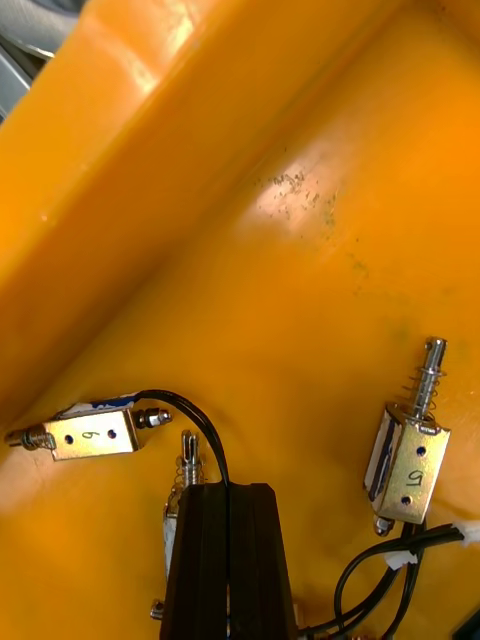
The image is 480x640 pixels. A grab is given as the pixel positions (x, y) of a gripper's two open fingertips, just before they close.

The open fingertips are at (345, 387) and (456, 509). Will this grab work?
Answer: No

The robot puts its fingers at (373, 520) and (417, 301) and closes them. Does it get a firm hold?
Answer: No

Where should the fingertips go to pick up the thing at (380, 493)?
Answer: [[349, 405], [469, 432]]

